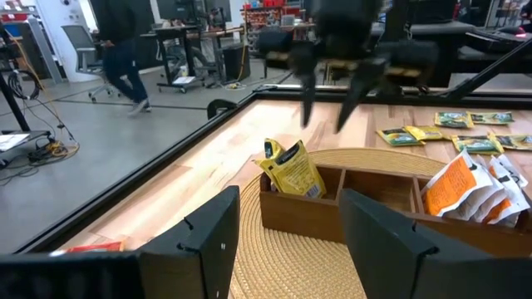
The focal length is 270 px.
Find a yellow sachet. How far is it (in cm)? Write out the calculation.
Location: (426, 132)
Edge pixels: (410, 133), (441, 133)
Size in the image = 441 - 410 = 31 px
True size ~ 5.4 cm
Depth = focal length * true size / size in the image = 270 * 5.4 / 31 = 47.0 cm
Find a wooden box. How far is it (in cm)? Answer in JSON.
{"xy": [305, 216], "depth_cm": 28.5}
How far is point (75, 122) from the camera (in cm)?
335.1
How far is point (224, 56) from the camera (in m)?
4.143
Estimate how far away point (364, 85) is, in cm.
28.0
